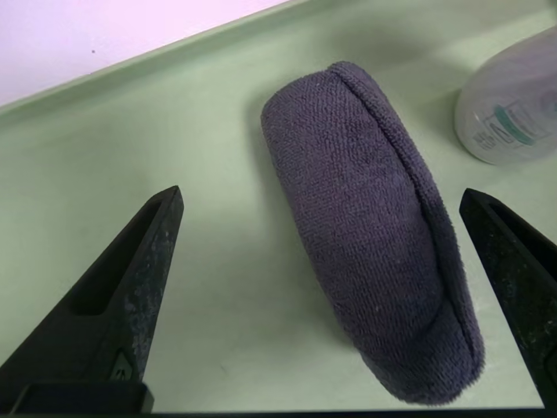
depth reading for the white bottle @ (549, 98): 11 centimetres
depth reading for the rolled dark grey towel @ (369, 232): 13 centimetres
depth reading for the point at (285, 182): 15 centimetres
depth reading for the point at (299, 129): 14 centimetres
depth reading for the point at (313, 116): 14 centimetres
